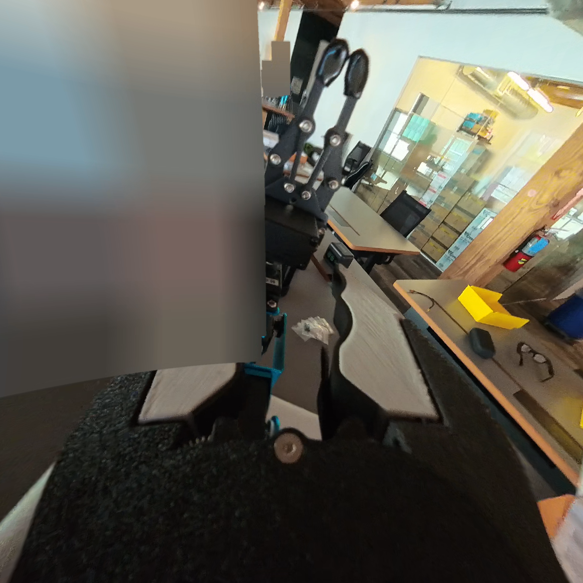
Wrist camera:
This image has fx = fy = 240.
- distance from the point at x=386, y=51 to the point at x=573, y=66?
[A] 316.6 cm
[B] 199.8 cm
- [A] 316.6 cm
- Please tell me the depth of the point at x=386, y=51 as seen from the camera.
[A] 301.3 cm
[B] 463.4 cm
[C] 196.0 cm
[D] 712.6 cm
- [B] 463.4 cm
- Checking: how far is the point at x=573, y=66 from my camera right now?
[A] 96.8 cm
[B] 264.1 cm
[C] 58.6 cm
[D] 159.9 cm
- [B] 264.1 cm
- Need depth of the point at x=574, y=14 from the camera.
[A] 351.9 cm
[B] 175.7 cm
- [B] 175.7 cm
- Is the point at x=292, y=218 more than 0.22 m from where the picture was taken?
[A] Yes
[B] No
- [B] No
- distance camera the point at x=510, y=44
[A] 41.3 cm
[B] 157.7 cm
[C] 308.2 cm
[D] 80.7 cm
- [C] 308.2 cm
